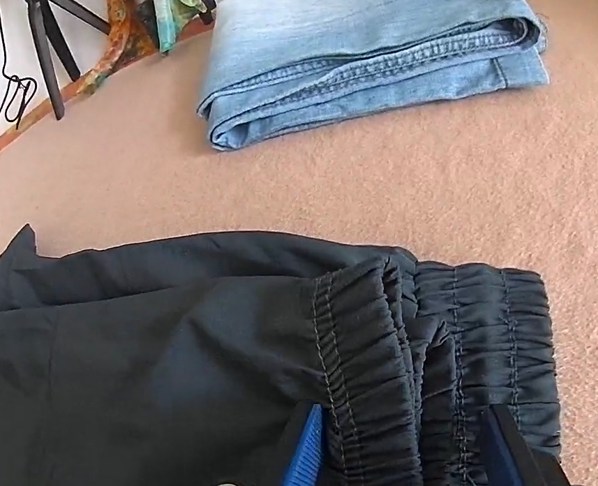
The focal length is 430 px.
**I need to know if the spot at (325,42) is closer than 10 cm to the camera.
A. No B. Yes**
A

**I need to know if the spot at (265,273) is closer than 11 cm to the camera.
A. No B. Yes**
A

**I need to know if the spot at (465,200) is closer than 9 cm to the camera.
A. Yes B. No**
B

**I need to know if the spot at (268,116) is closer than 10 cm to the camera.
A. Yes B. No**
B

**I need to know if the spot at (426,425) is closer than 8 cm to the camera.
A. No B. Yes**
A

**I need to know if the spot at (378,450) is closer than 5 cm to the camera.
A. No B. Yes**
A

